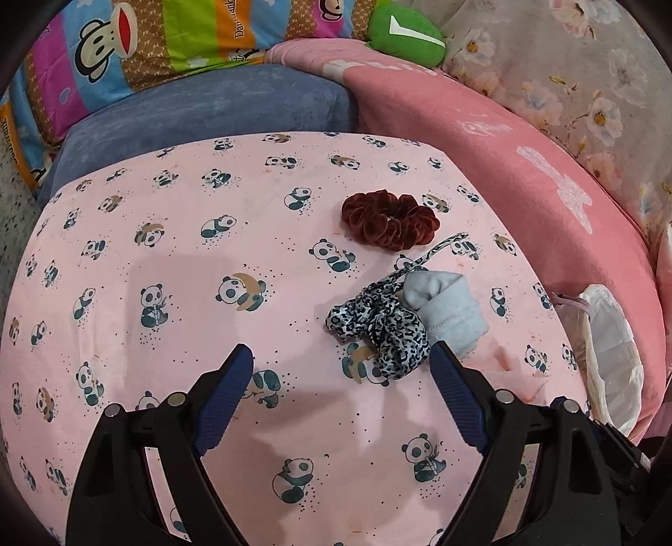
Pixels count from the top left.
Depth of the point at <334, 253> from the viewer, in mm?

roughly 205 mm

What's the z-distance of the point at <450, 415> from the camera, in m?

roughly 0.149 m

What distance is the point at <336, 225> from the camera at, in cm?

roughly 22.2 cm

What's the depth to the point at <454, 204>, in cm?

roughly 28.2 cm

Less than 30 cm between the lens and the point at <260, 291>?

yes

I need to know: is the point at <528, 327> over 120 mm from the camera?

yes

